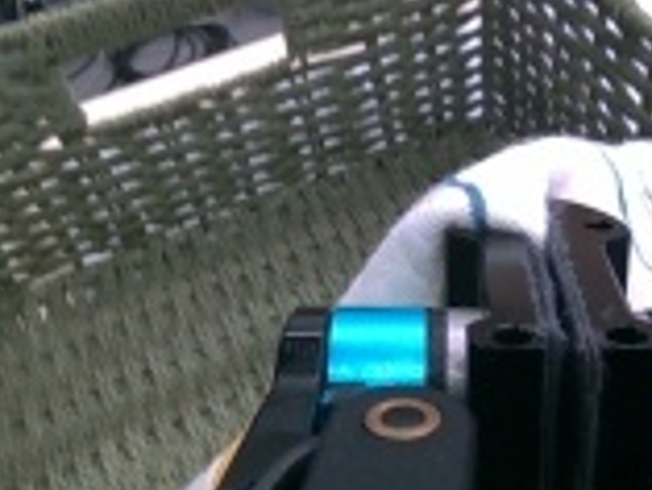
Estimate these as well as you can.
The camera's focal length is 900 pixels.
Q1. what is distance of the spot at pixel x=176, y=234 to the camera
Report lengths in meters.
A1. 0.391 meters

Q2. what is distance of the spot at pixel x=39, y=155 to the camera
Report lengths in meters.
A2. 0.344 meters

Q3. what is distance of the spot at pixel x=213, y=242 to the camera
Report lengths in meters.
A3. 0.386 meters

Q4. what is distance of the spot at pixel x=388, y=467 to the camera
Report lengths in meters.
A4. 0.065 meters

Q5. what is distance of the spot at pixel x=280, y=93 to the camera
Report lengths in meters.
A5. 0.364 meters

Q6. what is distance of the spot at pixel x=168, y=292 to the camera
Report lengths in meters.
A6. 0.372 meters

